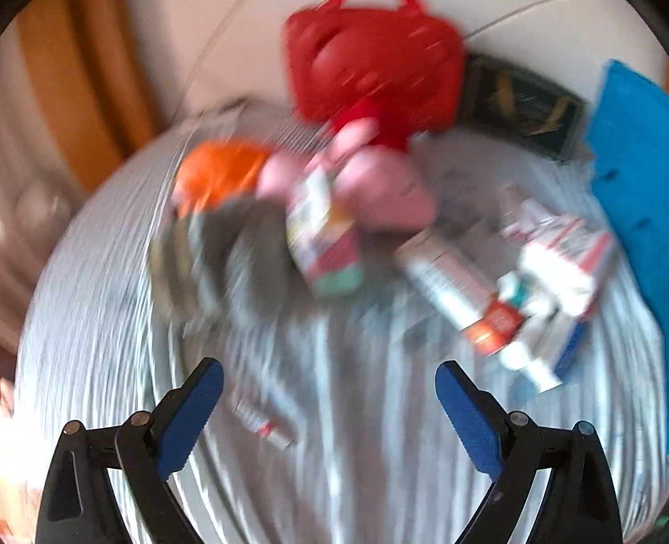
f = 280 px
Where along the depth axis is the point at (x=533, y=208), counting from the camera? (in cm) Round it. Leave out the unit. 31
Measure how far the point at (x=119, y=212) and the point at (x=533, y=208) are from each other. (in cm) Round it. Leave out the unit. 64
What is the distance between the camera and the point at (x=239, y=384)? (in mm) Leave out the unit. 201
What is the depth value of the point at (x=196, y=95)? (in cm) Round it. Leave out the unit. 53
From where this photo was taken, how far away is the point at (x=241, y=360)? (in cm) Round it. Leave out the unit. 21
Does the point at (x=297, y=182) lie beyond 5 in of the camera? Yes
